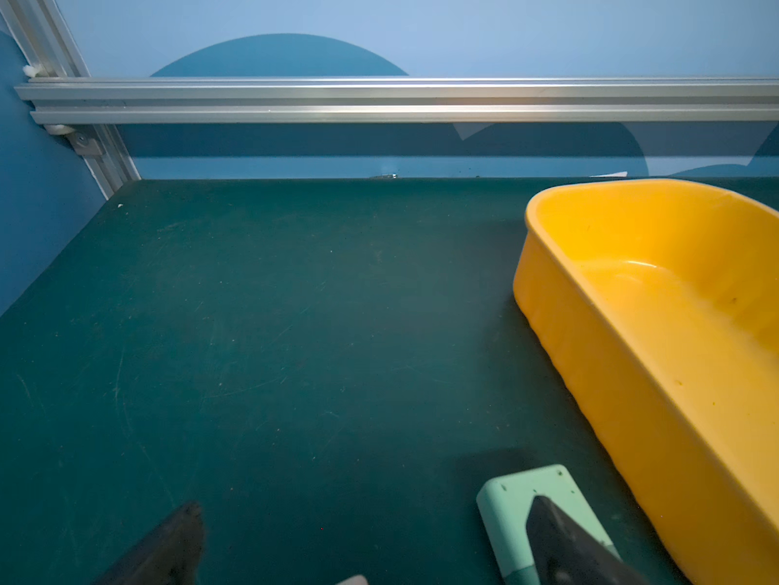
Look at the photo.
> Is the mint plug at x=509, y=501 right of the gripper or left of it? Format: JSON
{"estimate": "right"}
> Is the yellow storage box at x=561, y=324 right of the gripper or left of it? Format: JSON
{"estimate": "right"}
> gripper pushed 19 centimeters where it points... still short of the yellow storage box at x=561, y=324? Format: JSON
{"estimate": false}
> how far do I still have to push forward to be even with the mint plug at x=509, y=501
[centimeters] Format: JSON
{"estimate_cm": 2.9}
